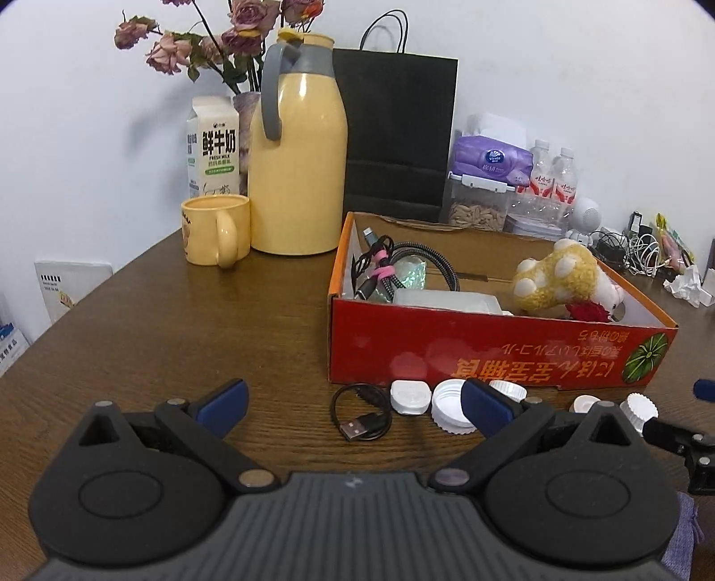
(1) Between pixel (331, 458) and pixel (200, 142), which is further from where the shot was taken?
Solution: pixel (200, 142)
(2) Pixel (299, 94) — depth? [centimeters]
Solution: 35.5
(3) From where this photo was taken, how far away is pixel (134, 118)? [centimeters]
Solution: 56.9
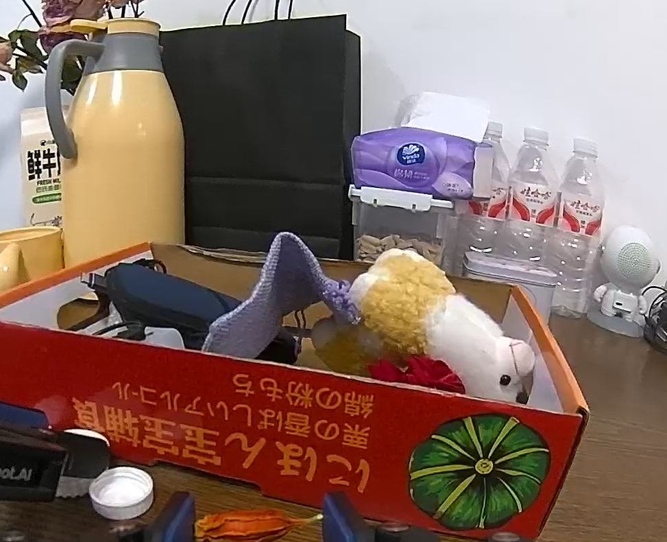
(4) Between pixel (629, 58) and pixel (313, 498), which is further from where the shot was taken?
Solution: pixel (629, 58)
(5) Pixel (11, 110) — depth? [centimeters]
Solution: 76.7
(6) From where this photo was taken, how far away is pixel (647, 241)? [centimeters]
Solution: 55.9
